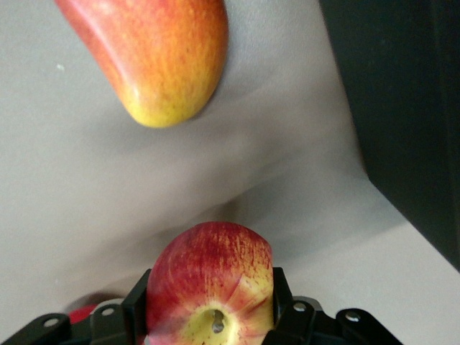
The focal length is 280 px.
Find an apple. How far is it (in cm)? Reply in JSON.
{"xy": [210, 285], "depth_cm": 12.0}
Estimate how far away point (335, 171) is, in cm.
18.2
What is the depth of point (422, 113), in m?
0.093
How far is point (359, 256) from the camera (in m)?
0.211
